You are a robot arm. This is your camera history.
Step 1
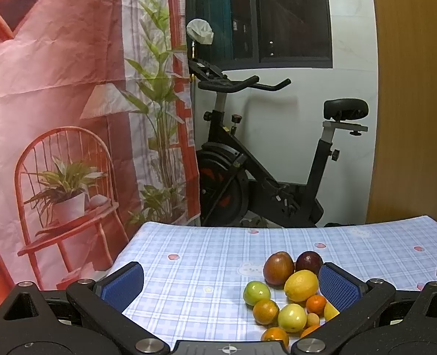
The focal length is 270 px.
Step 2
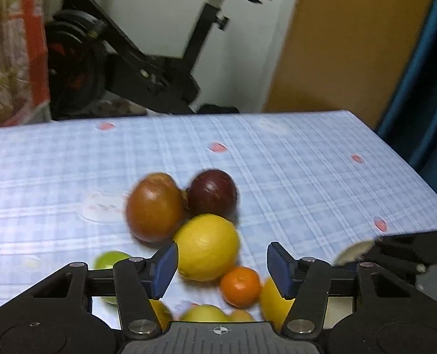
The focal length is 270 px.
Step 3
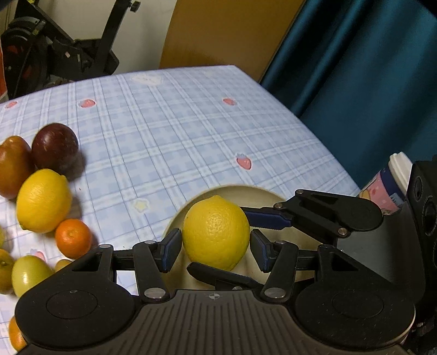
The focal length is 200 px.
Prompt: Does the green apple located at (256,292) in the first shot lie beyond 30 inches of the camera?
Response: no

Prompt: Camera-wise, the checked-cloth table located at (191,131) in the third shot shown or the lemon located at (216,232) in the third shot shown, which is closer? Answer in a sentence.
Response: The lemon is closer to the camera.

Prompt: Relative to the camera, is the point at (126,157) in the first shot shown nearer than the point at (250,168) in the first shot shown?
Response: yes

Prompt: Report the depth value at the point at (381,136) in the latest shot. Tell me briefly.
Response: Close to 12.9 inches.

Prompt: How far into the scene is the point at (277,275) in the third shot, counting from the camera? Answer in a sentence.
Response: The camera is 2.9 inches from the point at (277,275) in the third shot.

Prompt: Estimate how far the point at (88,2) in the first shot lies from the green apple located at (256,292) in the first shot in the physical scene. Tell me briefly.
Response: Around 40.8 inches.

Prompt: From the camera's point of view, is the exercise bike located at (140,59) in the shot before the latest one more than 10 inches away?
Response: yes

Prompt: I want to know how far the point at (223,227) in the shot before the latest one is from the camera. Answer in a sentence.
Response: The camera is 8.9 inches from the point at (223,227) in the shot before the latest one.

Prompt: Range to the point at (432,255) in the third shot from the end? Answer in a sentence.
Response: The camera is 19.3 inches from the point at (432,255) in the third shot from the end.

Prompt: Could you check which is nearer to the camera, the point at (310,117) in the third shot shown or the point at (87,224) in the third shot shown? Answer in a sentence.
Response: That's the point at (87,224) in the third shot shown.

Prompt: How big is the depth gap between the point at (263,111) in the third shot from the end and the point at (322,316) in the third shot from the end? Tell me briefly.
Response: Around 45.8 inches deeper.

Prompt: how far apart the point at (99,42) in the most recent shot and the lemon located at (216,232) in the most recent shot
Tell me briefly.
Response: 37.5 inches

